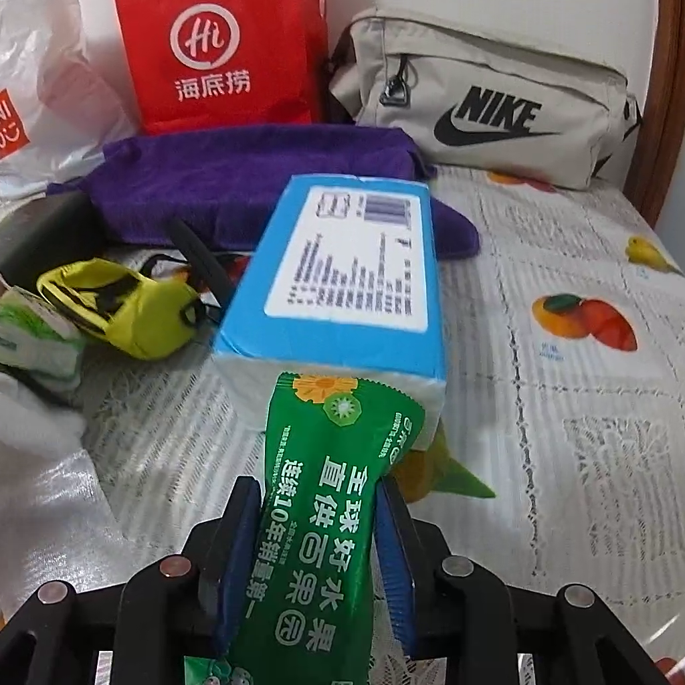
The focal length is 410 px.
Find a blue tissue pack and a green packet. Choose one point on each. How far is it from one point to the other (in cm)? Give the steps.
Blue tissue pack: at (339, 285), depth ≈ 16.6 cm
Green packet: at (291, 681), depth ≈ 7.9 cm
Difference in the image plane ≈ 11.2 cm
Depth difference = 16.6 − 7.9 = 8.7 cm
Total distance = √(difference in the image plane² + depth difference²) = √(11.2² + 8.7²) = 14.2 cm
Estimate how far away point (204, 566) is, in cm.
7.6
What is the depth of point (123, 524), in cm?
16.2
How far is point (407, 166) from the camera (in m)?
0.309
